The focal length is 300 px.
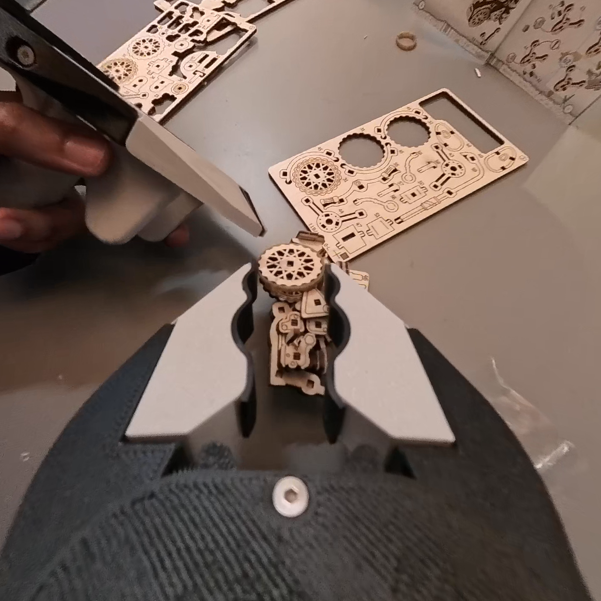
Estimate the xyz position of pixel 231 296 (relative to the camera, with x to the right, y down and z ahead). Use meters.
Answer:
(-0.025, -0.002, 0.106)

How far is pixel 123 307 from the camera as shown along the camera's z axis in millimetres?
172

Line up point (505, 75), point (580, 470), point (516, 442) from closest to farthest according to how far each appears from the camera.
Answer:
1. point (516, 442)
2. point (580, 470)
3. point (505, 75)

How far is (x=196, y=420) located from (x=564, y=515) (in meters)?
0.175

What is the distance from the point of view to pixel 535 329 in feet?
0.562

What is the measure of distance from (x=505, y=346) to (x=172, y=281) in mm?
195

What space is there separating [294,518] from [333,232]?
163 mm

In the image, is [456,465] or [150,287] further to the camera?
[150,287]

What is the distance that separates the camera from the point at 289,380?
0.138m

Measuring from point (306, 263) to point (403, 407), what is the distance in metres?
0.097

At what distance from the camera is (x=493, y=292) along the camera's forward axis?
179 millimetres

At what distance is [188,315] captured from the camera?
0.097 m

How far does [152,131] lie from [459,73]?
0.268 metres

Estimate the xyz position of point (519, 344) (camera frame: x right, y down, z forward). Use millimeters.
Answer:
(120, 23, 169)

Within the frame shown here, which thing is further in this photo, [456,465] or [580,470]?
[580,470]

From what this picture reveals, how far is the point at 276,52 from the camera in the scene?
0.258 m

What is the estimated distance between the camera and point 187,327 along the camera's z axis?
9.2cm

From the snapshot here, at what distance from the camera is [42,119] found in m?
0.114

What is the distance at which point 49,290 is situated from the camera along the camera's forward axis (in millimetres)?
175

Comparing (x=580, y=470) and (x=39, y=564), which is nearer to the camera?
(x=39, y=564)

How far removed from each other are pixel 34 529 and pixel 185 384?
1.33 inches

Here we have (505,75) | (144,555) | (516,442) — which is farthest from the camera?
(505,75)

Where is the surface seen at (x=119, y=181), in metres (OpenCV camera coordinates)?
(-0.080, -0.053, 0.128)
